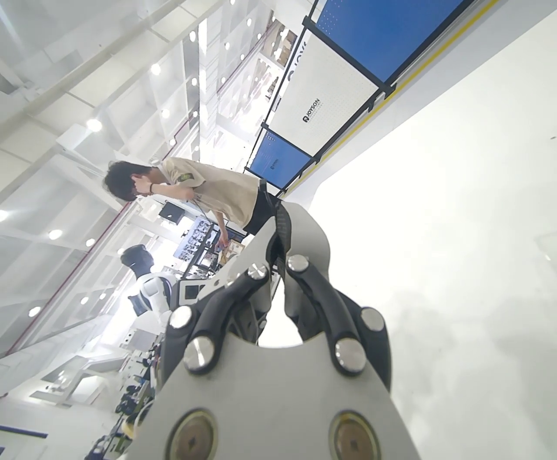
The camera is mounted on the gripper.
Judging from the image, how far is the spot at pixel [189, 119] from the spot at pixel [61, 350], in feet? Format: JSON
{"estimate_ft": 21.5}
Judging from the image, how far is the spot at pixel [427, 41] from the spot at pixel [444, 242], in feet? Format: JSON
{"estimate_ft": 7.7}
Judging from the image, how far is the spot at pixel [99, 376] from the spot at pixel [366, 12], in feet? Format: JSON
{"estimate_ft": 26.0}
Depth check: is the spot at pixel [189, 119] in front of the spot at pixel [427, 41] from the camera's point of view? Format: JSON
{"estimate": false}
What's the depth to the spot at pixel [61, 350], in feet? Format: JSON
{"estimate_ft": 14.8}
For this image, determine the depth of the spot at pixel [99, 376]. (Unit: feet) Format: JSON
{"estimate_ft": 14.8}
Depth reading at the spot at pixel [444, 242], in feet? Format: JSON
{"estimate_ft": 0.8}
